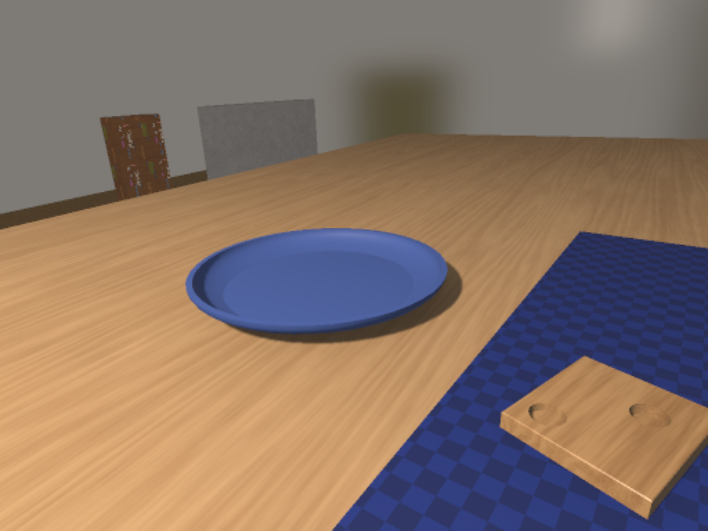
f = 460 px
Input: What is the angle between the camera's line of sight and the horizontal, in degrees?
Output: 21
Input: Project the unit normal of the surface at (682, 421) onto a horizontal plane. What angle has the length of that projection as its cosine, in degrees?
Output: 90
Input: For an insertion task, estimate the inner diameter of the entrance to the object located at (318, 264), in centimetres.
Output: 20
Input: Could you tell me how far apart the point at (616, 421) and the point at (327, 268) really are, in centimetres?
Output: 26
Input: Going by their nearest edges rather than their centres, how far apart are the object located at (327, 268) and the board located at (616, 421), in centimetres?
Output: 10
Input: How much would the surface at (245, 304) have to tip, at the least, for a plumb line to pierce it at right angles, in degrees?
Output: 0
